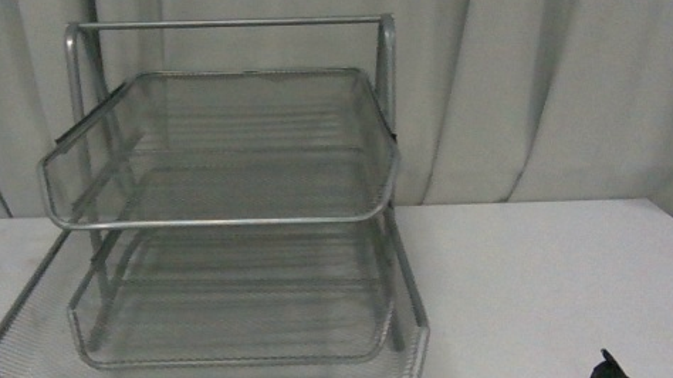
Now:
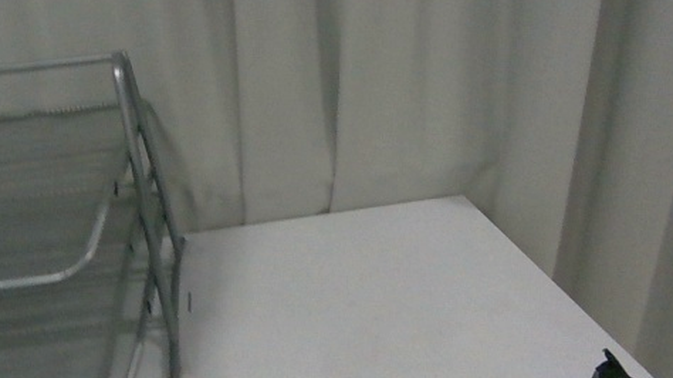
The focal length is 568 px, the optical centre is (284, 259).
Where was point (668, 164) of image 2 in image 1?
out of view
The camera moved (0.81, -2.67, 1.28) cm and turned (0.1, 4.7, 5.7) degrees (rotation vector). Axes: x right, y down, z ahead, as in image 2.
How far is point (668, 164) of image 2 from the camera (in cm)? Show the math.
Match in image 1: out of view, so can't triangulate
Estimated depth ≈ 67.5 cm
